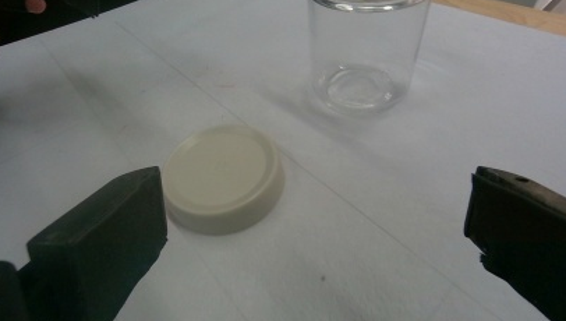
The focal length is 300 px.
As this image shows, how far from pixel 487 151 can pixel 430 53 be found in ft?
0.440

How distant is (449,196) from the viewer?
193 mm

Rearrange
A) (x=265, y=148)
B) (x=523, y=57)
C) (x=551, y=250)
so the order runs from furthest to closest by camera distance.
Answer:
(x=523, y=57) → (x=265, y=148) → (x=551, y=250)

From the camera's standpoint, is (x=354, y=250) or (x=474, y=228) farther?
(x=354, y=250)

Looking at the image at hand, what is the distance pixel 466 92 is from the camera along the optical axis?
0.842 feet

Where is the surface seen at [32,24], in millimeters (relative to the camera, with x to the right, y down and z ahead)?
(-353, -192, 429)

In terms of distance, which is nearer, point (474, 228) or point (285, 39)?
point (474, 228)

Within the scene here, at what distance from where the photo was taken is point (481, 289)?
15.5 centimetres

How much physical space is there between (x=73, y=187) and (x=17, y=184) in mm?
50

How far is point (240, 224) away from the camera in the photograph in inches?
7.44

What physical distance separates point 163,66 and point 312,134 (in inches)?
7.96

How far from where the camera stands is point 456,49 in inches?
11.83

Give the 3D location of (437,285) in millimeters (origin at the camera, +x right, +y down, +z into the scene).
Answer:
(82, 66, 159)

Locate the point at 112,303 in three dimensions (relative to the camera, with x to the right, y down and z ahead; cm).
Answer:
(-3.6, 3.0, 6.5)

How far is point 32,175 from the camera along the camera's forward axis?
9.69 inches

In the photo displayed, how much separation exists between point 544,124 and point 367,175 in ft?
0.468

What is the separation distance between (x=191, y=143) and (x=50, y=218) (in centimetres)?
11.2

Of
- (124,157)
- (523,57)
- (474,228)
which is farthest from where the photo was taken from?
(523,57)

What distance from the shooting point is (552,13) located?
36.2 cm

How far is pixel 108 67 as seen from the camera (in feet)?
1.145

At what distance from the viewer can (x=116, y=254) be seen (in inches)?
2.59

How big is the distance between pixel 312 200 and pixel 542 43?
0.285 meters

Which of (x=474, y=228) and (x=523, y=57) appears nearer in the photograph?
(x=474, y=228)
